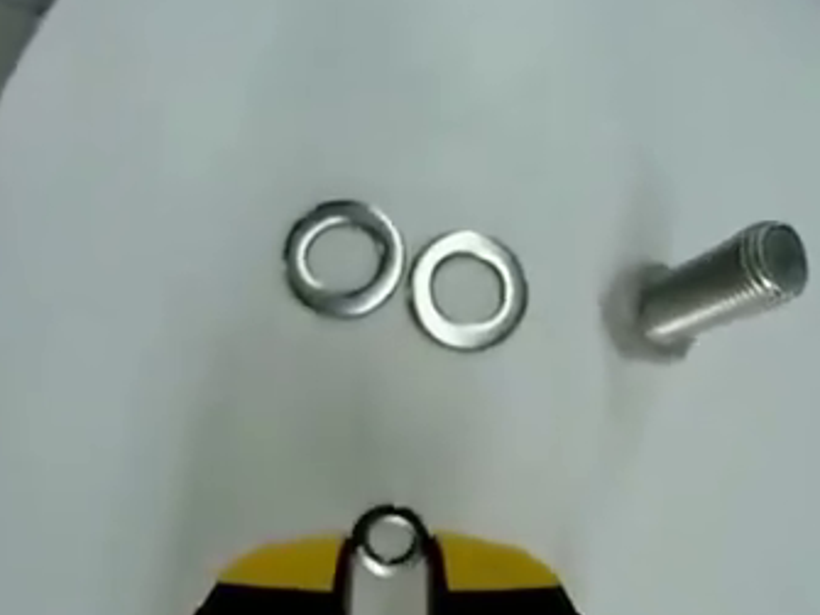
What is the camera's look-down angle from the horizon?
77°
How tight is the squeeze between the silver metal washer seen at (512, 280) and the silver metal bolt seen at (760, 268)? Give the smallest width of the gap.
1.2 in
